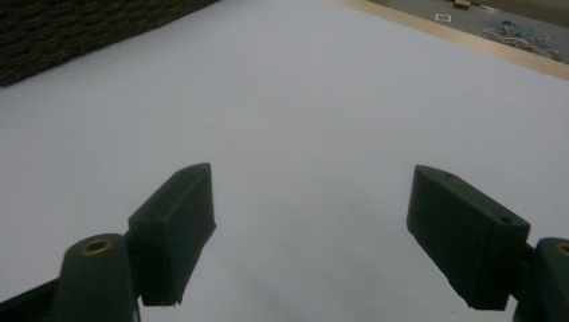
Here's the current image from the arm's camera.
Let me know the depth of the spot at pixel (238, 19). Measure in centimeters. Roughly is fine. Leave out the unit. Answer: 41
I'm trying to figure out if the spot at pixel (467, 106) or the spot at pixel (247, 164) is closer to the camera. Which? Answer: spot at pixel (247, 164)
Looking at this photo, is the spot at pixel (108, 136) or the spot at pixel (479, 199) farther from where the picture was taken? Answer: spot at pixel (108, 136)
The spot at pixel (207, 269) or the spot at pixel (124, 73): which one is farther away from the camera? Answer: spot at pixel (124, 73)
